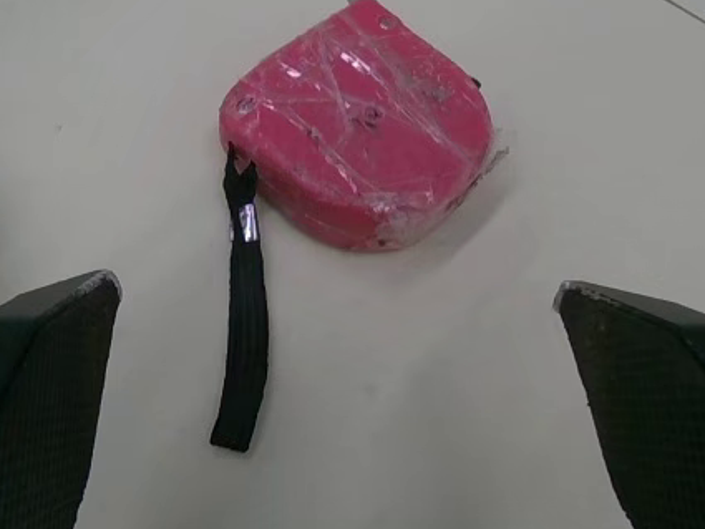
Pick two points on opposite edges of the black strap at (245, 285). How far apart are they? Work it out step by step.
Actual span: about 6.5 cm
Edges: (237, 450), (251, 165)
Span in pixels = sqrt((251 - 237)^2 + (450 - 165)^2) = 285 px
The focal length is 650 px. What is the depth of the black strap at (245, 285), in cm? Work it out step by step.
Depth = focal length * actual span / span in pixels = 650 * 6.5 / 285 = 14.8 cm
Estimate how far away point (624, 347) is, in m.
0.083
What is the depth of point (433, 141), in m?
0.153
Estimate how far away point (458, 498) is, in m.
0.128
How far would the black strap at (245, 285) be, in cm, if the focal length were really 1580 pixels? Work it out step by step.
Depth = focal length * actual span / span in pixels = 1580 * 6.5 / 285 = 36.0 cm
